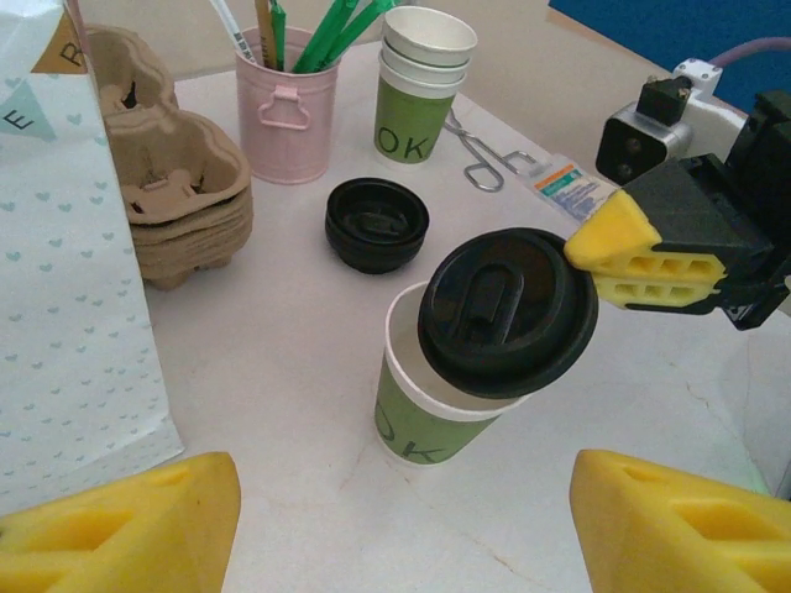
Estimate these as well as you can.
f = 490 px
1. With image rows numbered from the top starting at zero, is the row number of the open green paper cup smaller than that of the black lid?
no
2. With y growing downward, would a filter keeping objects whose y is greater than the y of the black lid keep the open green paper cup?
yes
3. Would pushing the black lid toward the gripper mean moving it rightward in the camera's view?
no
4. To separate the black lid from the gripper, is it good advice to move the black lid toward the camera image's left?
no
